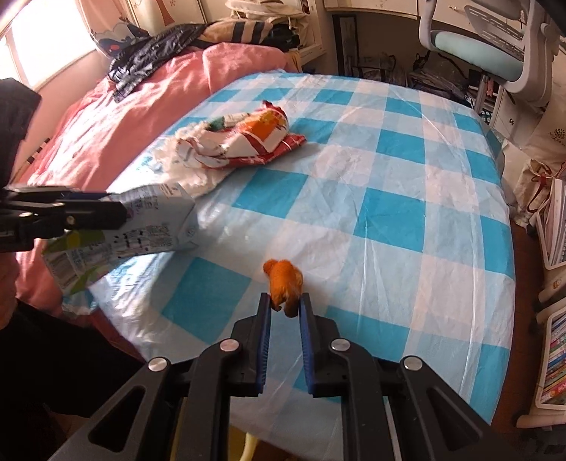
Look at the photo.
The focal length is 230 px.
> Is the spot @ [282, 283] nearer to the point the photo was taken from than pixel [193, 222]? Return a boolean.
True
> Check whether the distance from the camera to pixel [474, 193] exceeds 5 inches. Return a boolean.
True
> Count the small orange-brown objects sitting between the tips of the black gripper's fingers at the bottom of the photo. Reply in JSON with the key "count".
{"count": 1}
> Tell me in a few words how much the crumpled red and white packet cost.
Can't tell from the photo.
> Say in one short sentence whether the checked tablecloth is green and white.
No, it is blue and white.
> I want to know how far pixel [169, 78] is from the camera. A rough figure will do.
18 inches
